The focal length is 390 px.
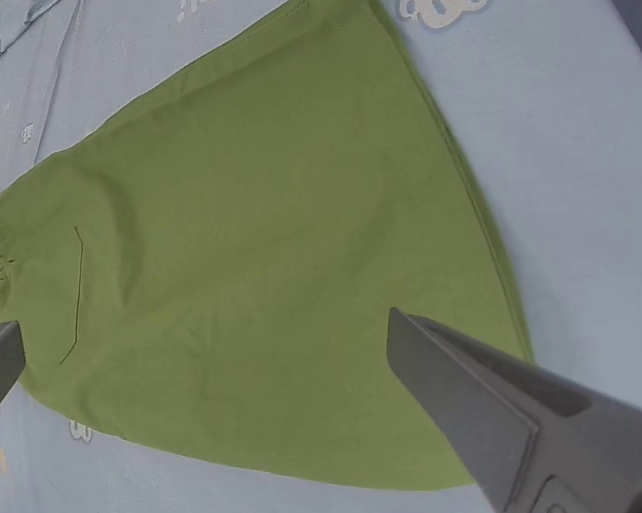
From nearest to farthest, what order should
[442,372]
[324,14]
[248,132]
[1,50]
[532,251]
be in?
1. [442,372]
2. [532,251]
3. [324,14]
4. [248,132]
5. [1,50]

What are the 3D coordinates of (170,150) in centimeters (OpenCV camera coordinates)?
(-10.6, -7.3, 26.3)

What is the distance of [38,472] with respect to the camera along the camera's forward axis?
1.147 ft

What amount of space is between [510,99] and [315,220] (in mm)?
112

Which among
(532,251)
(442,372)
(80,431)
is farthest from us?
(80,431)

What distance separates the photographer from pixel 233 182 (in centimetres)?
24.0

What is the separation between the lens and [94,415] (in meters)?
0.262

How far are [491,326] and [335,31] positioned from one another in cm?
17.0

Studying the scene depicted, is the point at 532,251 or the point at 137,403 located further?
the point at 137,403

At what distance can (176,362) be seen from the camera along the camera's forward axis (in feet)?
0.742

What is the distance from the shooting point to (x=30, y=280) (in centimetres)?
34.1

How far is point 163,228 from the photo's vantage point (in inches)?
10.44

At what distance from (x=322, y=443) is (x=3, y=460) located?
18.93 inches

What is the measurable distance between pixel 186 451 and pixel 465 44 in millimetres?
266

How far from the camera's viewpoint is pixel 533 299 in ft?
0.562

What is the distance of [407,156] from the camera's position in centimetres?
19.5

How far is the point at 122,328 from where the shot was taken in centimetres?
24.9

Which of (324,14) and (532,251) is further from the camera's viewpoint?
(324,14)

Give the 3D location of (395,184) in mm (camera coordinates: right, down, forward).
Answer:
(37, -34, 196)

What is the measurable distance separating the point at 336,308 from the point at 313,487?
99mm

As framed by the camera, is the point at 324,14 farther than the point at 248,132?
No

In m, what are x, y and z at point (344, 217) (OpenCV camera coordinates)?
(0.012, -0.019, 0.205)

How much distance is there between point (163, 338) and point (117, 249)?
0.303 ft
